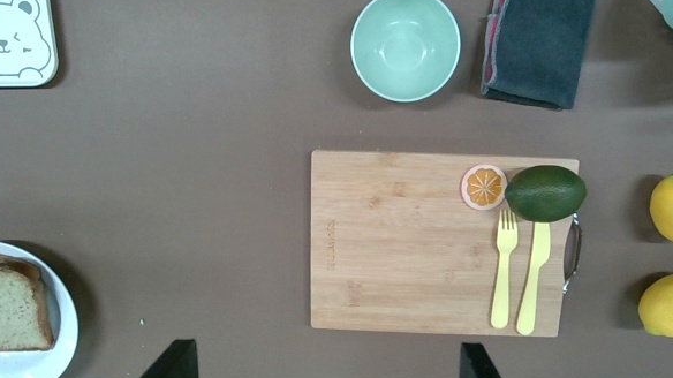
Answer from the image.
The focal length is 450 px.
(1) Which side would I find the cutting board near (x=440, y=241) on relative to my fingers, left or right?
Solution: right
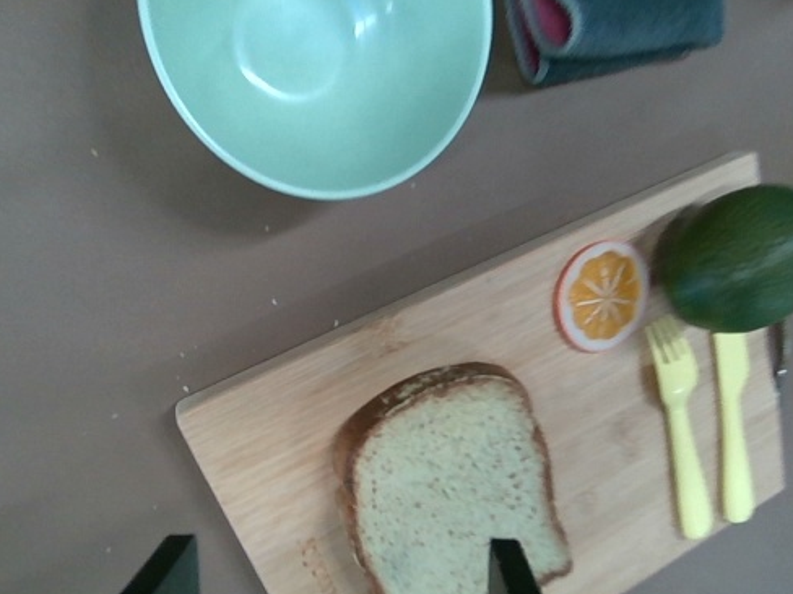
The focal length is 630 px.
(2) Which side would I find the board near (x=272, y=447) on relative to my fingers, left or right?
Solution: left
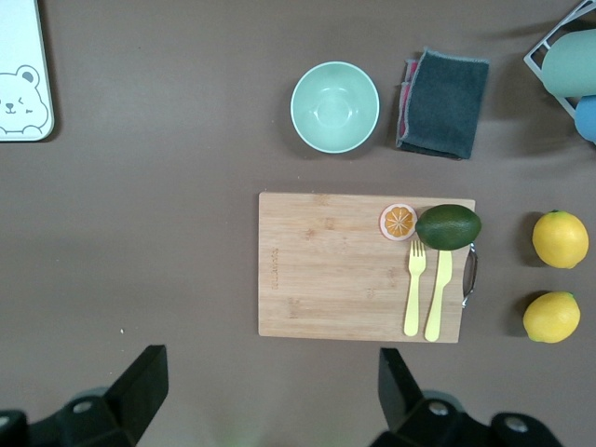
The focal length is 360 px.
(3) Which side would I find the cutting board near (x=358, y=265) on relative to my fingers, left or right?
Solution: right
